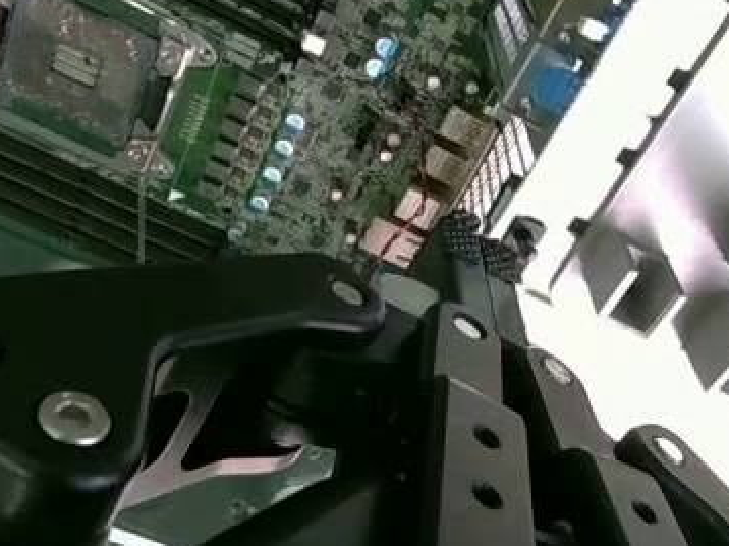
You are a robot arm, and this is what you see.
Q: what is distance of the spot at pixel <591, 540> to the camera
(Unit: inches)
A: 3.5in.
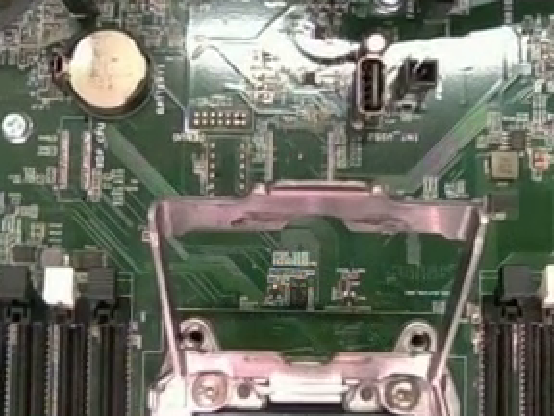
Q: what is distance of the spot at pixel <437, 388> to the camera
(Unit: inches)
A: 7.3in.
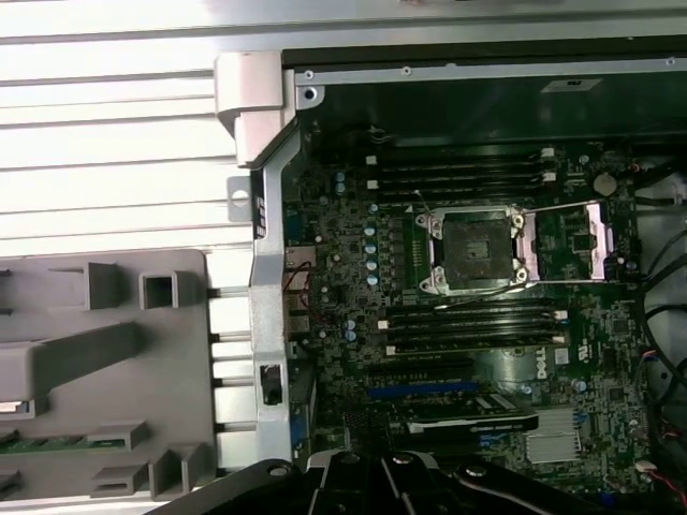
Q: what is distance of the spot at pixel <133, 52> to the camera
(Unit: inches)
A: 15.2in.
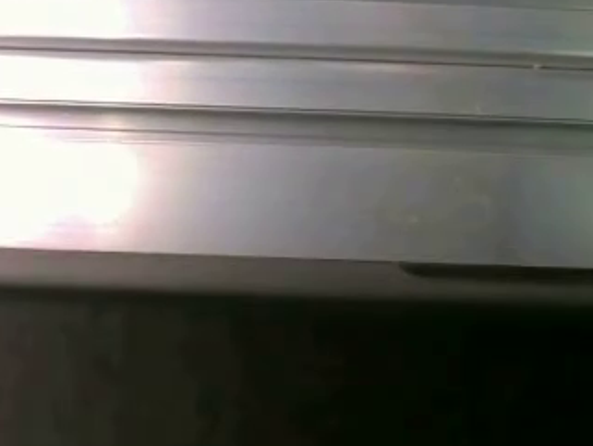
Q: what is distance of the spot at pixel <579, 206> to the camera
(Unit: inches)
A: 7.9in.
